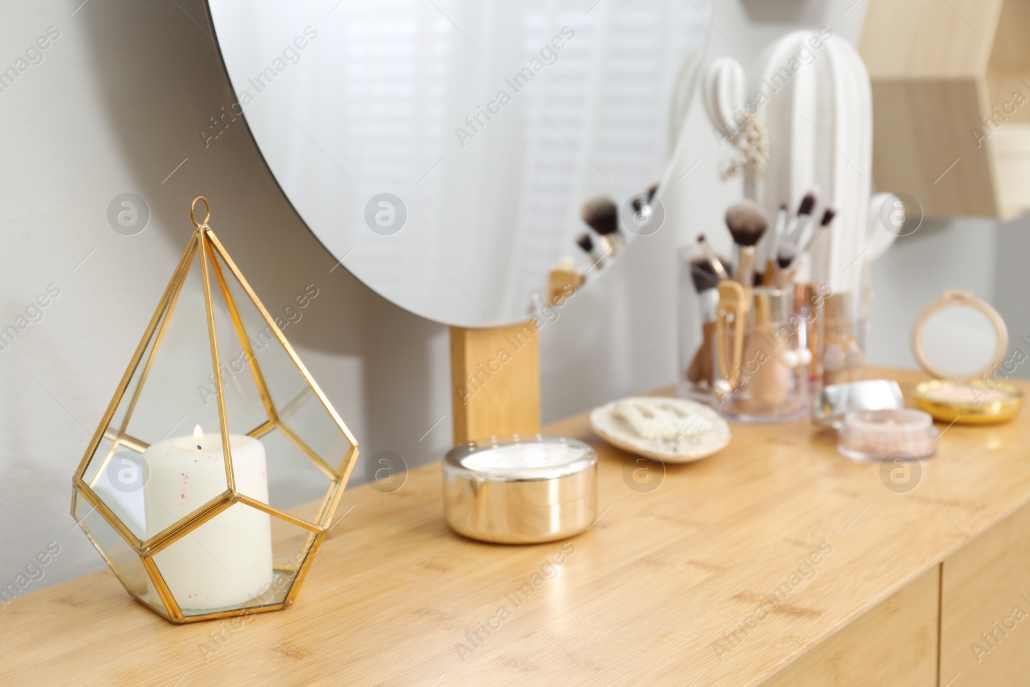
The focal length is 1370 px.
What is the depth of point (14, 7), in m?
0.743
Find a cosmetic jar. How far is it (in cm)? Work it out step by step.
Position in the image: (521, 489)
Edge pixels: (445, 492), (595, 486)
Size in the image = √((595 − 445)² + (492 − 486)²) = 150 px
Actual size ≈ 8.7 cm
Distance from the camera = focal length × actual size ÷ size in the image = 1370 × 8.7 ÷ 150 = 79.5 cm
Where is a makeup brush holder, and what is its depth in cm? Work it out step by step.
Position in the image: (763, 362)
Edge pixels: (754, 422), (774, 288)
Size in the image = √((774 − 754)² + (422 − 288)²) = 135 px
Actual size ≈ 10.1 cm
Distance from the camera = focal length × actual size ÷ size in the image = 1370 × 10.1 ÷ 135 = 102.5 cm
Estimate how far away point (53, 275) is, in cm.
76.9
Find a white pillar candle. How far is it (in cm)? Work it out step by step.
Position in the image: (219, 539)
Edge pixels: (197, 425), (226, 607)
Size in the image = √((226 − 197)² + (607 − 425)²) = 184 px
Actual size ≈ 9.4 cm
Distance from the camera = focal length × actual size ÷ size in the image = 1370 × 9.4 ÷ 184 = 70.0 cm
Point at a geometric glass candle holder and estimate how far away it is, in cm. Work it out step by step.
Position in the image: (214, 453)
Edge pixels: (207, 203), (207, 617)
Size in the image = 617 − 203 = 414 px
Actual size ≈ 21.7 cm
Distance from the camera = focal length × actual size ÷ size in the image = 1370 × 21.7 ÷ 414 = 71.8 cm
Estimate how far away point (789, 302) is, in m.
1.025
